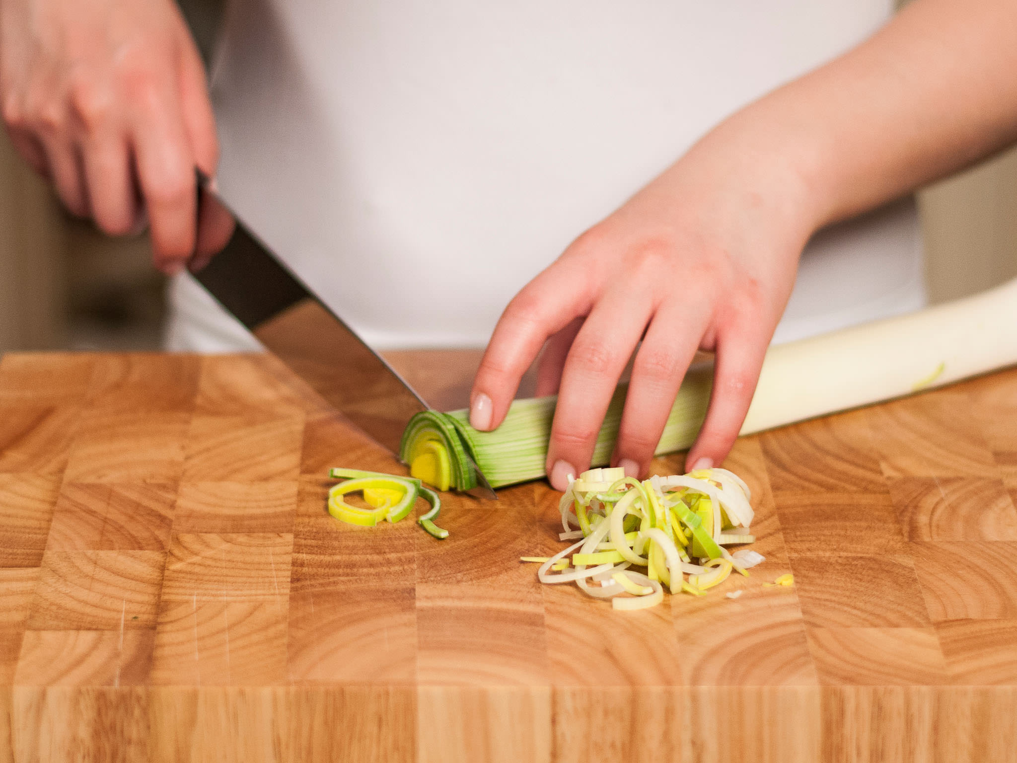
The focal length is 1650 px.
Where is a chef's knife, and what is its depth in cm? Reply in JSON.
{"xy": [313, 338], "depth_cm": 63.7}
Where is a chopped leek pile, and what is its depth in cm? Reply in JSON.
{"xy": [651, 535], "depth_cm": 52.3}
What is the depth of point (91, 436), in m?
0.606
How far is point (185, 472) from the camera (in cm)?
58.3
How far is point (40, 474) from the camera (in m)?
0.580
